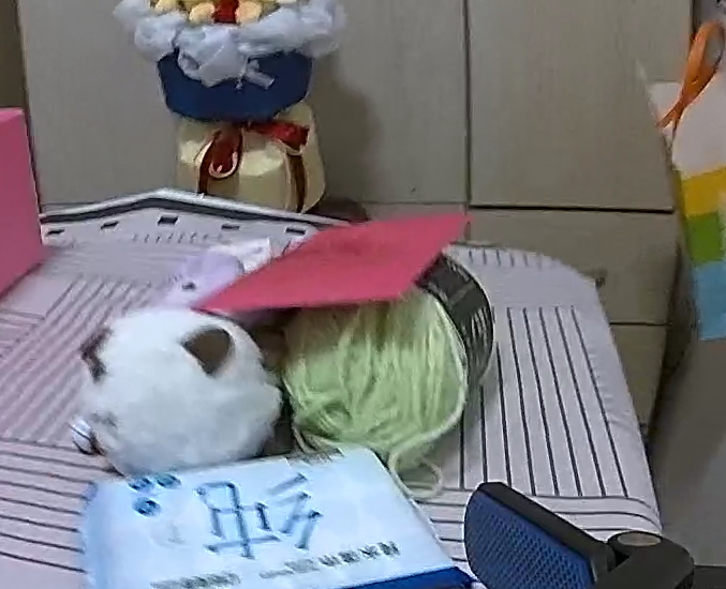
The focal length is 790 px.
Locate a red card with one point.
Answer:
(337, 262)

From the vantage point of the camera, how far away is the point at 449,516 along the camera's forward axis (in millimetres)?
307

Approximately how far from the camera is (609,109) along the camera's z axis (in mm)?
1170

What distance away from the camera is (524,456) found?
13.74 inches

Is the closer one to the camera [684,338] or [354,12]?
[354,12]

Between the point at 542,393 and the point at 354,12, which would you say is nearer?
the point at 542,393

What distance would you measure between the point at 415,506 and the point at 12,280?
34.1 cm

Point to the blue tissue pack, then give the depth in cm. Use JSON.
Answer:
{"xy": [262, 562], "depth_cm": 25.2}

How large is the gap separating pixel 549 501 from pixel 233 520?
133 mm

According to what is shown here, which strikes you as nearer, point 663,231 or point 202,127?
point 202,127

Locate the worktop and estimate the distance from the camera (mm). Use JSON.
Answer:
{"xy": [541, 343], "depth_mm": 458}

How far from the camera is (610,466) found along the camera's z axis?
13.45 inches

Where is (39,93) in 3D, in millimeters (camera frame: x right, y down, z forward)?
(-524, -339, 1215)

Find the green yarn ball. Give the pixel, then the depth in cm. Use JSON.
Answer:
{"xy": [374, 369], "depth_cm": 31.0}

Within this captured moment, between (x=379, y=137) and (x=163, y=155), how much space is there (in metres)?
0.346

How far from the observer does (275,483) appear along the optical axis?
0.290 metres

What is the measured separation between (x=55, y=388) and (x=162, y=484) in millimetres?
143

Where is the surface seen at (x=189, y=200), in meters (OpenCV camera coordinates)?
(-0.158, -0.087, 0.718)

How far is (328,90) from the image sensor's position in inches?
46.93

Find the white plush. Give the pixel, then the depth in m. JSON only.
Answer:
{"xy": [181, 391], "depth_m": 0.289}

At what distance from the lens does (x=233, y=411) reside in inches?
11.84

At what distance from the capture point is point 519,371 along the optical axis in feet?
1.393
